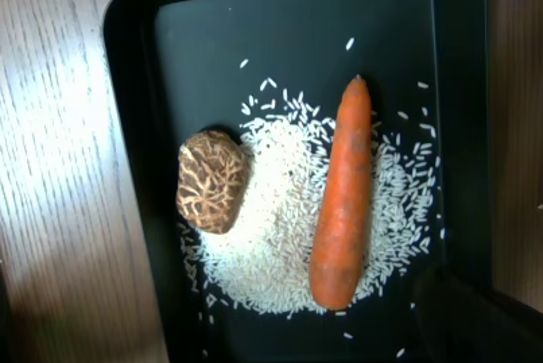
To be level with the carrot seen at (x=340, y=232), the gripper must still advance 13.0 cm.
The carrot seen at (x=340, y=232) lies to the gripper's right.
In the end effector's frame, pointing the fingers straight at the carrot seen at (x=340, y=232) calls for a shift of 7.5 cm to the right and 8.9 cm down.
